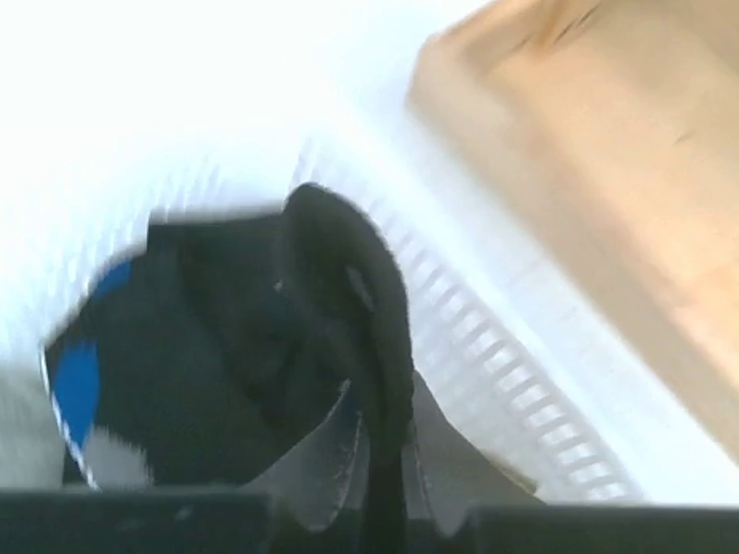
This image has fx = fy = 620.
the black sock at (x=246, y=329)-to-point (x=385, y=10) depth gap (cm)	14.3
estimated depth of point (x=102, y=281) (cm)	30.6
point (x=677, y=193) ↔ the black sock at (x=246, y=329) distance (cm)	29.9
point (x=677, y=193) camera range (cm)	41.4
